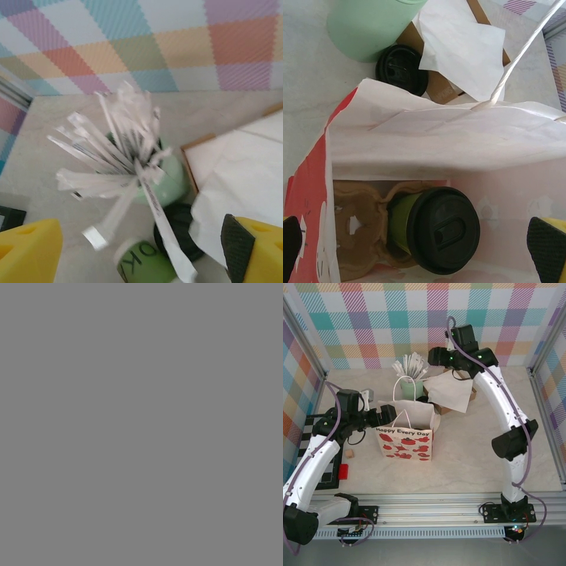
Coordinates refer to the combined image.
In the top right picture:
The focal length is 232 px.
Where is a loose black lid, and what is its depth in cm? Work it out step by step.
Location: (402, 69)
Edges: (379, 58), (428, 77)
Size in the image = √((428 − 379)² + (77 − 58)²) = 53 px
Actual size ≈ 8.8 cm
Distance = focal length × actual size / size in the image = 232 × 8.8 / 53 = 38.5 cm
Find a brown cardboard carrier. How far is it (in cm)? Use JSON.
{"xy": [353, 230], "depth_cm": 30.3}
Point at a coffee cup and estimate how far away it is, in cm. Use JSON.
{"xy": [436, 230], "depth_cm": 23.3}
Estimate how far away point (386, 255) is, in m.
0.29
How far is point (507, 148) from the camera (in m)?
0.18
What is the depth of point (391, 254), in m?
0.30
